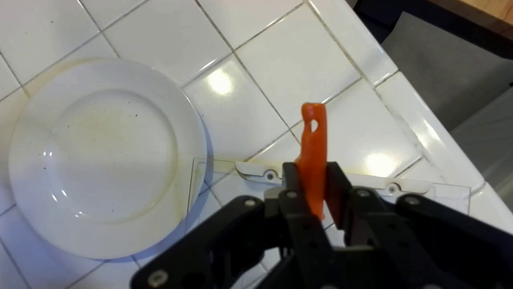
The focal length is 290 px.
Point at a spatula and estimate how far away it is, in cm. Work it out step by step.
Location: (314, 141)
Endpoints: (295, 160), (326, 162)
Apparent size = sqrt((326 - 295)**2 + (162 - 160)**2) = 31 px
Actual size ~ 1.7 cm
Depth = focal length * actual size / apparent size = 290 * 1.7 / 31 = 15.9 cm
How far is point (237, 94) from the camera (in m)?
0.34
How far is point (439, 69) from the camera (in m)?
1.27
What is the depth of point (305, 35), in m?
0.34
